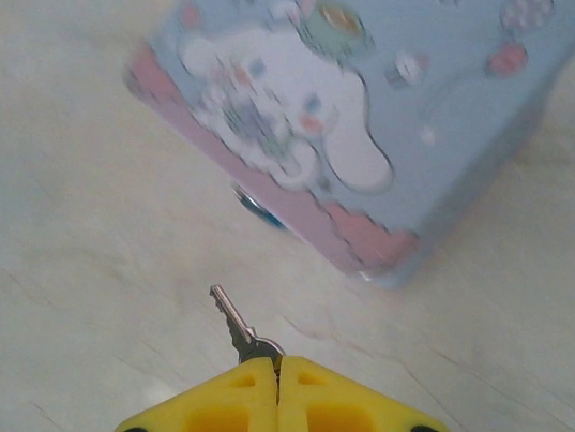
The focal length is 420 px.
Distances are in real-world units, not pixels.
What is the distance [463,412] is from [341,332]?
67 millimetres

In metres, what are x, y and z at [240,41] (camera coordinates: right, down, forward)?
(-0.022, -0.082, 0.199)

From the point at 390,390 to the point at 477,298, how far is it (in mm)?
62

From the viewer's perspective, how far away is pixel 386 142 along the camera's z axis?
0.16 meters

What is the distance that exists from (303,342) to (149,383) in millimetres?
104

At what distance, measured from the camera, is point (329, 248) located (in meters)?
0.16

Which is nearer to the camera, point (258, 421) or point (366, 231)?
point (258, 421)

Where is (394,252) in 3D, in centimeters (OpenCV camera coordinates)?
(3.8, 1.3, 15.0)

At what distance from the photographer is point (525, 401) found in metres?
0.19

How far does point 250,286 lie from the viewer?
0.814ft

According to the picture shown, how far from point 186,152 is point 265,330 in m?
0.13

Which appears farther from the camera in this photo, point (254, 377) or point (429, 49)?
point (429, 49)

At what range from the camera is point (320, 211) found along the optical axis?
16.4cm

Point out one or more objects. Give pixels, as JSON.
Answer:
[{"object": "padlock", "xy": [258, 209]}, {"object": "silver key", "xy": [237, 325]}]

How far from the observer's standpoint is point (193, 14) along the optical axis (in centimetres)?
21.5

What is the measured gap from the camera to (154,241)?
11.07 inches

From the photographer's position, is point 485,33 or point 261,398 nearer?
point 261,398

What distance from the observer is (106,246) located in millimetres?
295
